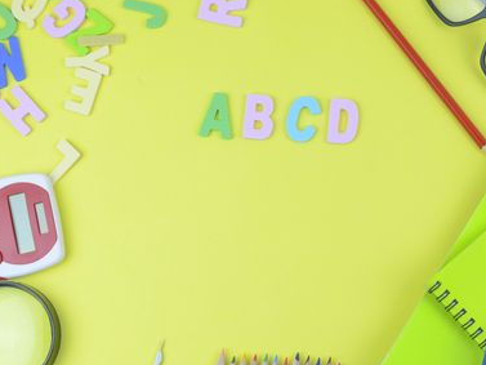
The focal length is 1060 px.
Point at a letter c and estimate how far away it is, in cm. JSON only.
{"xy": [295, 119], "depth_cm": 64.4}
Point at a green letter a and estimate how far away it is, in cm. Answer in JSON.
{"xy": [217, 118], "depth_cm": 64.9}
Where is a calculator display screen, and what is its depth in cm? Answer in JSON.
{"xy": [21, 223], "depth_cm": 65.0}
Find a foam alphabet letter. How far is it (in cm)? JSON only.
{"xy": [4, 62], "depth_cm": 66.3}
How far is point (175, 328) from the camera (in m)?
0.64
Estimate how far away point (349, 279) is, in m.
0.63
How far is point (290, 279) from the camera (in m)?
0.64
